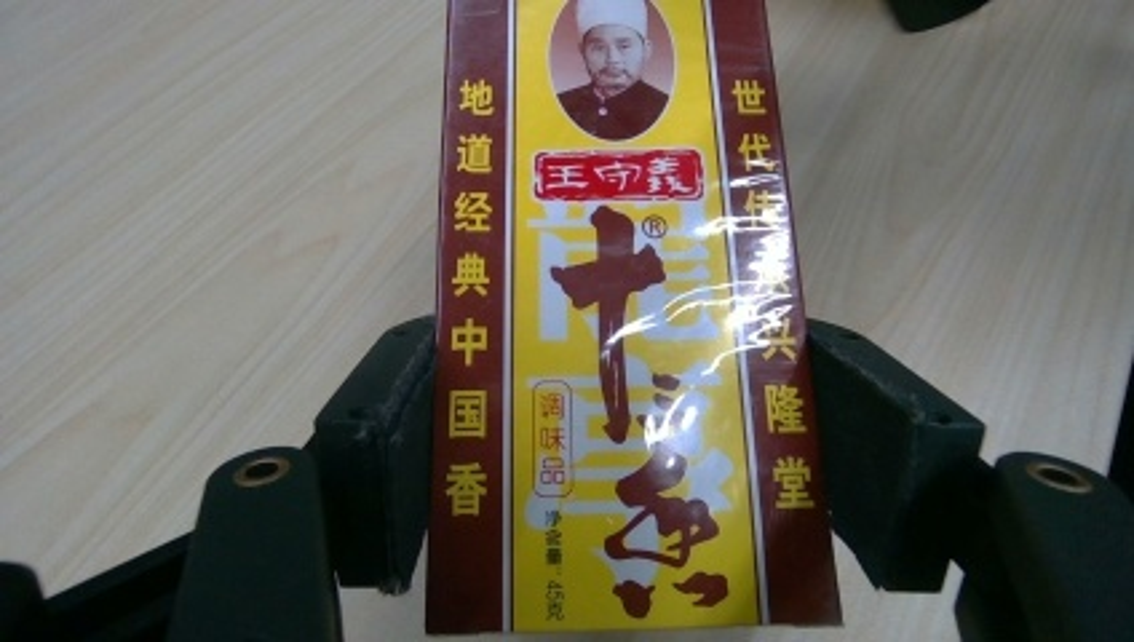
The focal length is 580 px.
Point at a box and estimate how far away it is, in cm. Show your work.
Pixel: (632, 509)
Edge pixels: (439, 316), (803, 316)
Apparent size = 803 − 439 = 364 px
Physical size ≈ 5.1 cm
Depth = focal length × physical size ÷ apparent size = 580 × 5.1 ÷ 364 = 8.1 cm
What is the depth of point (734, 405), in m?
0.078
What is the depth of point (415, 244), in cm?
20.6
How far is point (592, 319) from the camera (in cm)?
8.1
